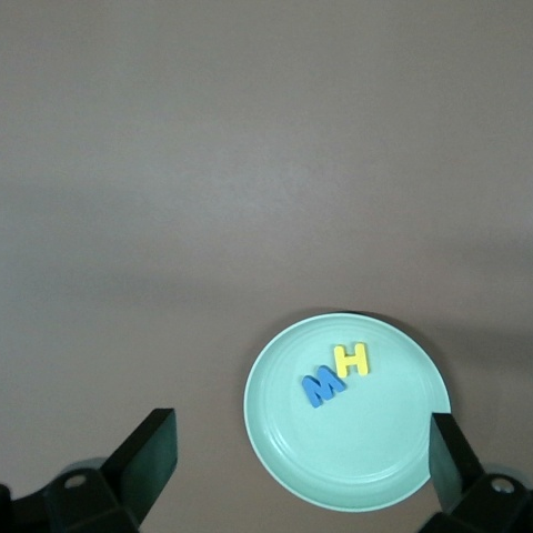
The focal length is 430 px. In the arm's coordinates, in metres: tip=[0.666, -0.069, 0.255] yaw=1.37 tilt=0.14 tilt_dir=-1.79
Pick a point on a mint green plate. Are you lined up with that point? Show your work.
Mint green plate: pixel (353, 452)
Spot straight below the gripper: (357, 315)
Error right in the image ~ -0.006 m
Error up in the image ~ -0.145 m
Image right, in the arm's axes = (cos(yaw), sin(yaw)) = (cos(1.37), sin(1.37)) = (0.199, 0.980)
Image up, in the arm's axes = (-sin(yaw), cos(yaw)) = (-0.980, 0.199)
Move = error right * image right + error up * image up = -0.006 * (0.199, 0.980) + (-0.145) * (-0.980, 0.199) = (0.141, -0.035) m
Target = tip + move = (0.666, -0.069) + (0.141, -0.035) = (0.807, -0.104) m
Length of the move = sqrt(0.141**2 + (-0.035)**2) = 0.145 m
Lined up (within 0.02 m)? 0.145 >= 0.02, so no
